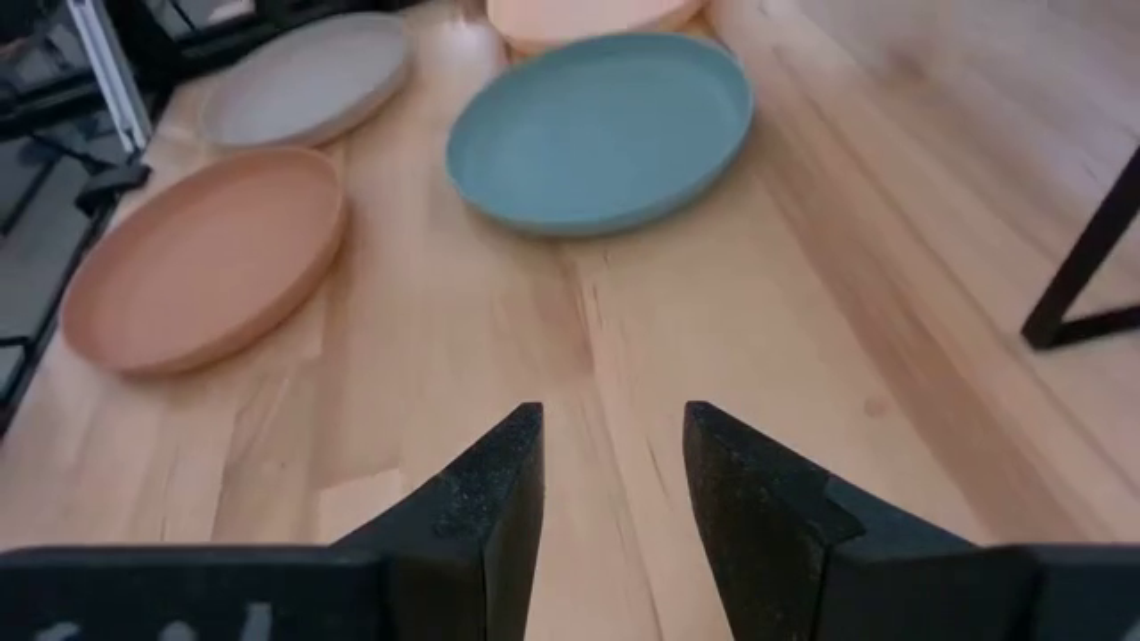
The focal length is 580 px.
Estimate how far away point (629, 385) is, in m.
0.248
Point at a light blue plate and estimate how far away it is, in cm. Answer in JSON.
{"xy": [592, 141], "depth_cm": 35.5}
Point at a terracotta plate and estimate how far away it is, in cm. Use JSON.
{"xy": [207, 266], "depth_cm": 37.0}
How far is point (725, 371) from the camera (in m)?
0.242
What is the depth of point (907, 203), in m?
0.275
